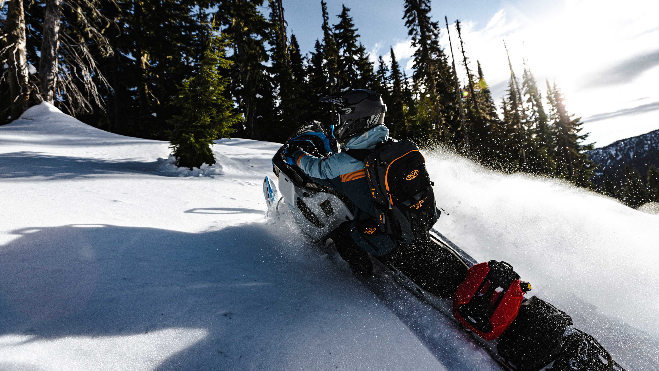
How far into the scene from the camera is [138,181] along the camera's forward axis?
223 inches

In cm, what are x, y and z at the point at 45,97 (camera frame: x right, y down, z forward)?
(-1084, -334, 1135)

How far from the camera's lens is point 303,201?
10.1ft

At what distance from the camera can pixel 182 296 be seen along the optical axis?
76.9 inches

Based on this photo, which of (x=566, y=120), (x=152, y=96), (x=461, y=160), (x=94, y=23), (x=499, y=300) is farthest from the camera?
(x=566, y=120)

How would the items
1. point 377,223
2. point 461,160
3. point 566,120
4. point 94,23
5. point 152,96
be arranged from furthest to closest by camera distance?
point 566,120 → point 152,96 → point 94,23 → point 461,160 → point 377,223

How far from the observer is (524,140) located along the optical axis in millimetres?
27932

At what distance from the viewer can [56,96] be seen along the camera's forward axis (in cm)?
1214

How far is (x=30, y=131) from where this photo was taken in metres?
9.27

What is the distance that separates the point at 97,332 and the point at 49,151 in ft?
27.3

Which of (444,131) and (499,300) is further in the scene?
(444,131)

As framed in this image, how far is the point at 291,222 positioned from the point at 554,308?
241 centimetres

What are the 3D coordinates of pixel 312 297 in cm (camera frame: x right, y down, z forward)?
(-13, 85, 229)

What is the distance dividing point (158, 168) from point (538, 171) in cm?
2885

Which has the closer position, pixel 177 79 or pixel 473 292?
pixel 473 292

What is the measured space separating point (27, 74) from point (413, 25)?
73.8 ft

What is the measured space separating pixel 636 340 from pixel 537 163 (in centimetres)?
3005

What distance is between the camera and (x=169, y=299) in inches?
74.3

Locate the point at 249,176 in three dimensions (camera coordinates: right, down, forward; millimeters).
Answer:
(-2264, -253, 8463)

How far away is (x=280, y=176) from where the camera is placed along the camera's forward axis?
3.31 meters

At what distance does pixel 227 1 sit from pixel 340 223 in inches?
813

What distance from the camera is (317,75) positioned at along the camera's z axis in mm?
29421

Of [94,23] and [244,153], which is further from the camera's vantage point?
[94,23]
